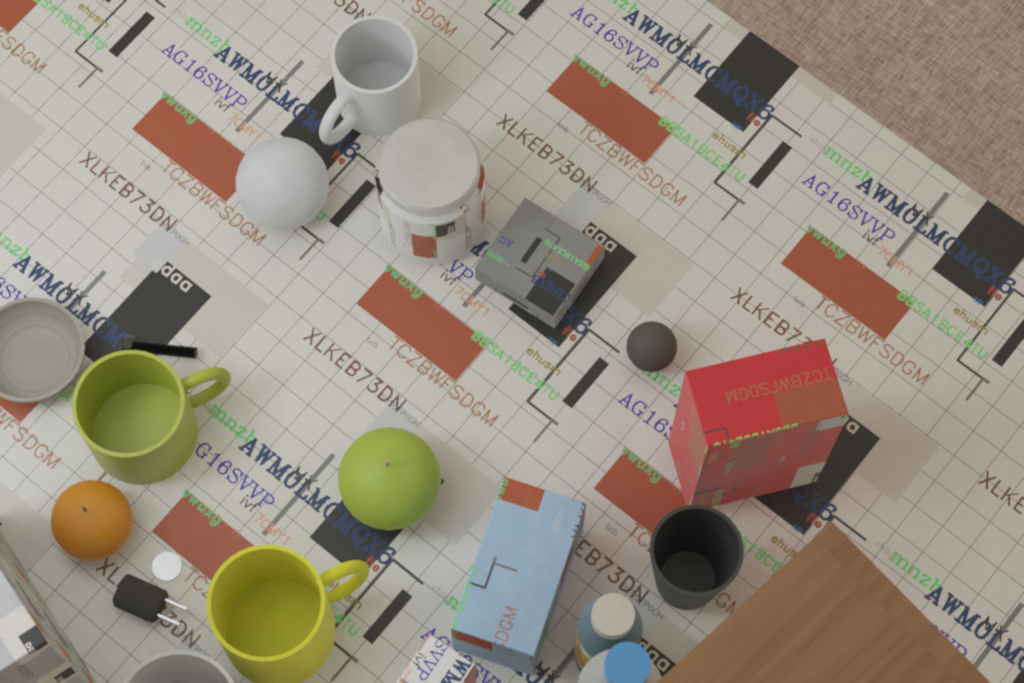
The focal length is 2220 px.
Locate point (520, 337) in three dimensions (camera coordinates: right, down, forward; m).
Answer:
(0.007, -0.003, 1.758)

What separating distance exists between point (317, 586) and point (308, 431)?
14.7cm

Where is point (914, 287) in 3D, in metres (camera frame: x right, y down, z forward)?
(0.320, -0.043, 1.773)

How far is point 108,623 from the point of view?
1680 millimetres

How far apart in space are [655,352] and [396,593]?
27.1cm

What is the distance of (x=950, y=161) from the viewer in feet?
8.586

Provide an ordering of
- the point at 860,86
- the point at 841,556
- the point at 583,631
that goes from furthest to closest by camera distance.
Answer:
the point at 860,86, the point at 583,631, the point at 841,556

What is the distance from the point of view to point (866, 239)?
1.786 metres

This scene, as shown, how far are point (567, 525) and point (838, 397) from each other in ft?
0.731

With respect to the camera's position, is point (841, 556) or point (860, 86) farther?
point (860, 86)

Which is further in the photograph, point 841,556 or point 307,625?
point 307,625

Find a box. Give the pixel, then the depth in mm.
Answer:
[539, 262], 1750 mm

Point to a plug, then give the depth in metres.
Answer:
(142, 599), 1.667 metres

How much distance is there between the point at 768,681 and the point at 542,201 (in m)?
0.778

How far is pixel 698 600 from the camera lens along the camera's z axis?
1619 millimetres

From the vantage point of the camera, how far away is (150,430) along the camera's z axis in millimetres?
1727

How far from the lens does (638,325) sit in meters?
1.761

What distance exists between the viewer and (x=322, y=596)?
5.203ft

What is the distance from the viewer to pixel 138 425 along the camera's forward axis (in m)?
1.728
